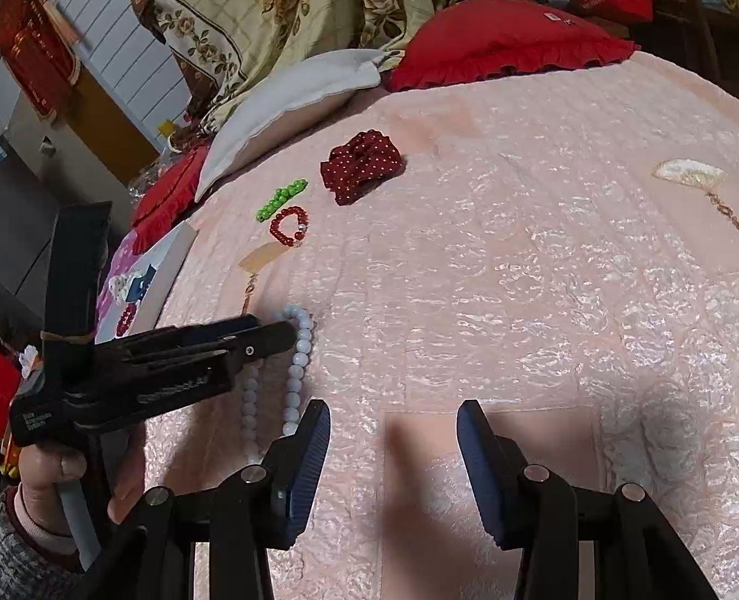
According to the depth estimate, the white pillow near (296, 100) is 18.1 in from the camera.
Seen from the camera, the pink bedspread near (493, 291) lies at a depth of 6.9 in.
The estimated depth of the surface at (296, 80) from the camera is 18.5 in.
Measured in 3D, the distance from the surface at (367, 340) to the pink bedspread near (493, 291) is 3.1 in.
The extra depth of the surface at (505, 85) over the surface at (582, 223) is 6.4 in.
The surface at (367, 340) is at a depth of 7.8 in.
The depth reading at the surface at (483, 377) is 5.8 in.
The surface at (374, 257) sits 9.4 in from the camera.
